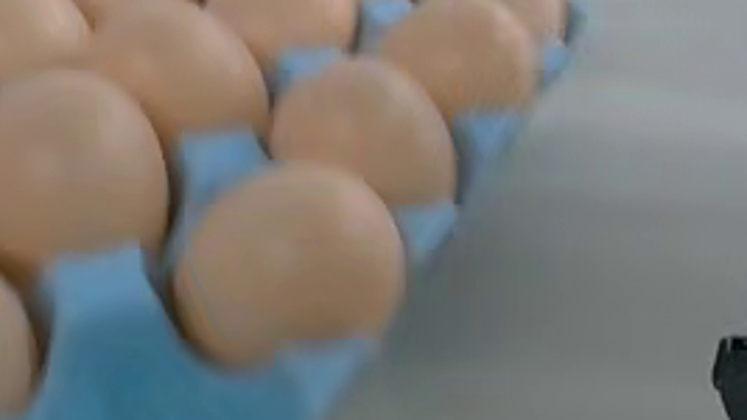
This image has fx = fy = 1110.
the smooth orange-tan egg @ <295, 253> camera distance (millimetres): 199
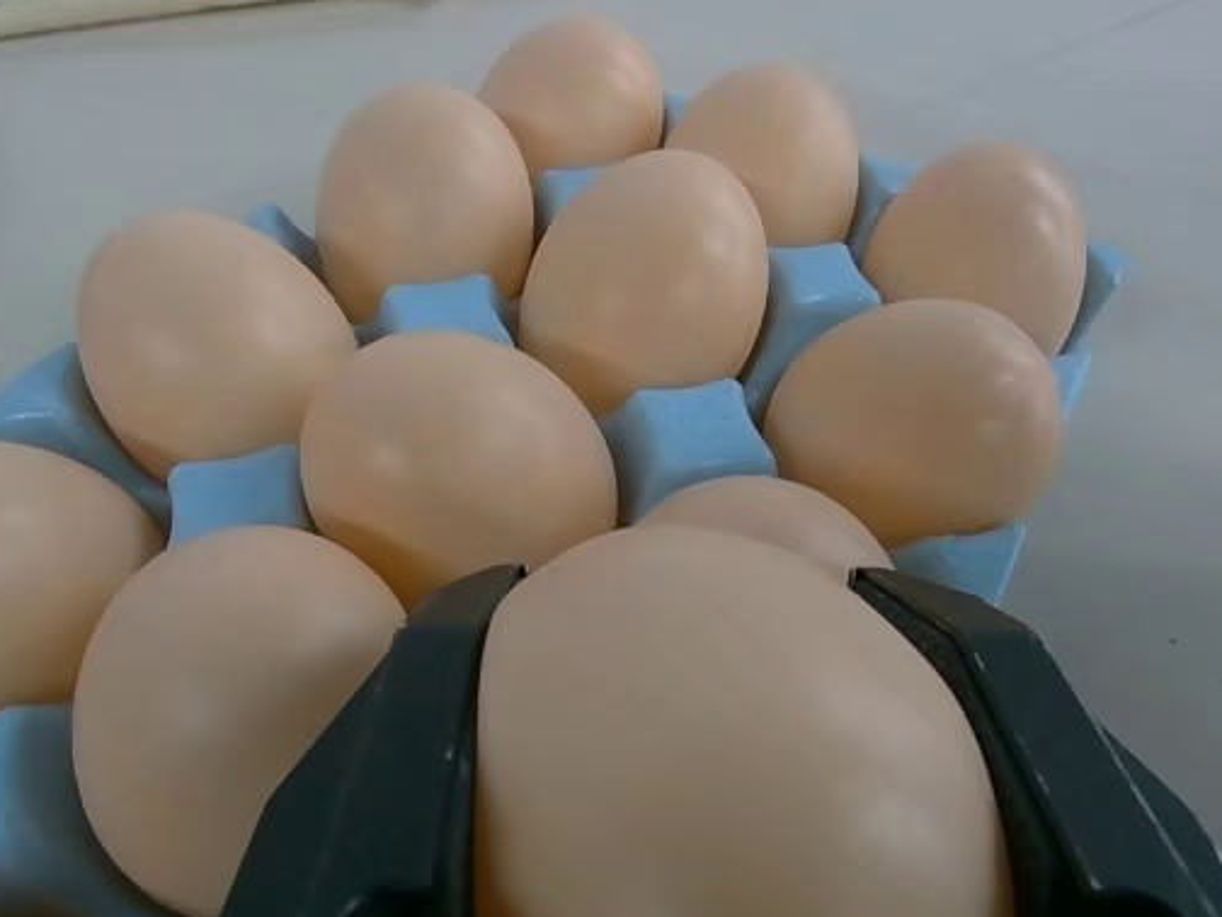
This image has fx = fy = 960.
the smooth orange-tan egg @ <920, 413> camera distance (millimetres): 136
